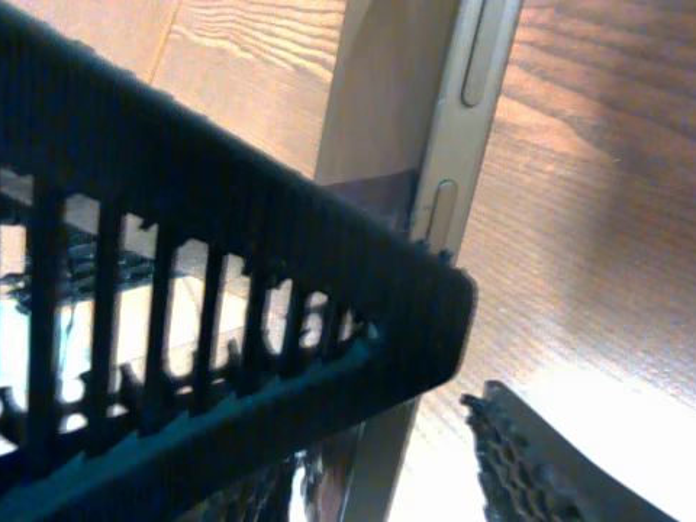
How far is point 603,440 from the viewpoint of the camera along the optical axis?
188 millimetres

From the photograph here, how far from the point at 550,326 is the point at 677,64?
0.125 meters

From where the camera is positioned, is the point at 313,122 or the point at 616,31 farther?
the point at 313,122

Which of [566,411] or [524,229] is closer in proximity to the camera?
[566,411]

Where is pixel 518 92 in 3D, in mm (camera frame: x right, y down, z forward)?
(91, -90, 247)

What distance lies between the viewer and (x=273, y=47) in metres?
0.452

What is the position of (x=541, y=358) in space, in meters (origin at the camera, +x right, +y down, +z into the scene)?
(0.089, 0.045, 0.213)

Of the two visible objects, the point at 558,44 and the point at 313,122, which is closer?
the point at 558,44

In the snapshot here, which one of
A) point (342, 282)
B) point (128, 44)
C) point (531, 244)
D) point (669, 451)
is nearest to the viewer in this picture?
point (342, 282)

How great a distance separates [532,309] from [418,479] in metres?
0.110

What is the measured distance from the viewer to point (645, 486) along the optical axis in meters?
0.175

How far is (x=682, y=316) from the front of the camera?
0.578 ft

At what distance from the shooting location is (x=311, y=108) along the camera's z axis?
386mm

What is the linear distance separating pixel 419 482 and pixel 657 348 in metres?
0.136

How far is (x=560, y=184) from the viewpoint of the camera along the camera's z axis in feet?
0.727

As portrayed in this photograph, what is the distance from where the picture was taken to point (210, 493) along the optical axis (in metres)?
0.049

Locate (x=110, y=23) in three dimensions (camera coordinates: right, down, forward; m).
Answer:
(-0.324, -0.325, 0.648)

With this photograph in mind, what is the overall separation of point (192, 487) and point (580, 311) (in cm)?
19.6

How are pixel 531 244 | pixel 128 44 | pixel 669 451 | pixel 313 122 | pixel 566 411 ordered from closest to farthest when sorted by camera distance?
pixel 669 451, pixel 566 411, pixel 531 244, pixel 313 122, pixel 128 44

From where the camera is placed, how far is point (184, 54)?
24.56 inches

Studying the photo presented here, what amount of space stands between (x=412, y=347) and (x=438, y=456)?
0.703ft

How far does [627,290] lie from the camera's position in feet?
0.629
